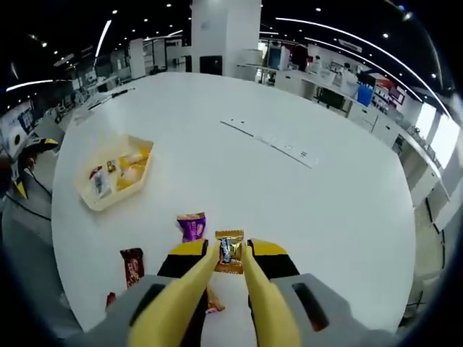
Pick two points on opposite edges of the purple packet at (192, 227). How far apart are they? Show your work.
Actual size ≈ 3.6 cm
Edge pixels: (180, 229), (206, 225)
Apparent size = √((206 − 180)² + (229 − 225)²) = 26 px
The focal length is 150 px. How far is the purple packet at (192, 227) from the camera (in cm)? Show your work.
Distance = focal length × actual size ÷ apparent size = 150 × 3.6 ÷ 26 = 20.8 cm
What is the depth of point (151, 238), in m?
0.195
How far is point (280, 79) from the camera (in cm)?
184.7
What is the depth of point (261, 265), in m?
0.072
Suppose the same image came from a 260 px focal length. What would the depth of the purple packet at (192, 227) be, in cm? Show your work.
Distance = focal length × actual size ÷ apparent size = 260 × 3.6 ÷ 26 = 36.0 cm
